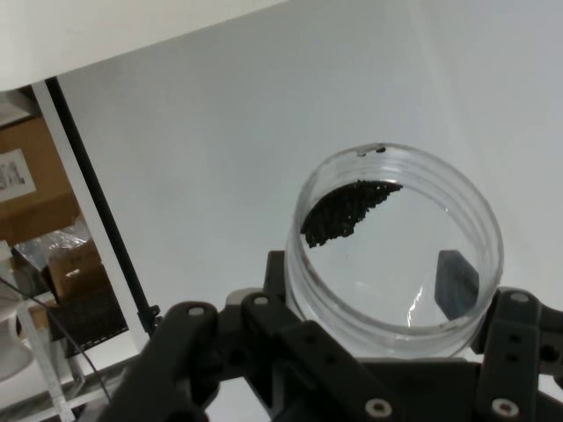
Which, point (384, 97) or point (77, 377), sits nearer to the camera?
point (384, 97)

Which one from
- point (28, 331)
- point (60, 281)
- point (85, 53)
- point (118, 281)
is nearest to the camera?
point (85, 53)

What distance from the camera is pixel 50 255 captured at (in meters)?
1.256

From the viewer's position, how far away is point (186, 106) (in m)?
0.986

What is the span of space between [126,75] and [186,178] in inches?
8.54

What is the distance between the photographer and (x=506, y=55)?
0.967m

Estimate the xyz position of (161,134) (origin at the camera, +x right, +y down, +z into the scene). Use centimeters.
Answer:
(-22.4, -14.2, 98.8)

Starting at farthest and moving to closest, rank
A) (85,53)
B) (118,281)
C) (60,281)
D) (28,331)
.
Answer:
(28,331)
(60,281)
(118,281)
(85,53)

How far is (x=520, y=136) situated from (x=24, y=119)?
0.986 m

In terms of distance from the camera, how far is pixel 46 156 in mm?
1126

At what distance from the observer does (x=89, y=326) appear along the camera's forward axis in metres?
1.526

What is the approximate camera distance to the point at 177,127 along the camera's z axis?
98.8 centimetres

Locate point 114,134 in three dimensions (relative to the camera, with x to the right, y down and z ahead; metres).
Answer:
(-0.309, -0.141, 0.988)

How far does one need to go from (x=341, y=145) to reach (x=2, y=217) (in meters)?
0.711

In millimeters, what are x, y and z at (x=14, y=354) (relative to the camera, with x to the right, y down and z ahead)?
(-1166, 631, 2340)

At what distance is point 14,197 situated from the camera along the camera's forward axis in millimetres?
1116

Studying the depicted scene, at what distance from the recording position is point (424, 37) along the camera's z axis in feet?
3.207

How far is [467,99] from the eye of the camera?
0.982 m

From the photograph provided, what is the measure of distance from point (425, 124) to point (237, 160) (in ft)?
1.161

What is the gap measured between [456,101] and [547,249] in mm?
322

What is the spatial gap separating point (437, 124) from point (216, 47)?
431 millimetres

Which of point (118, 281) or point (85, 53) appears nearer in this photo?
point (85, 53)

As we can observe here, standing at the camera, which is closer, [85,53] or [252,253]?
[85,53]
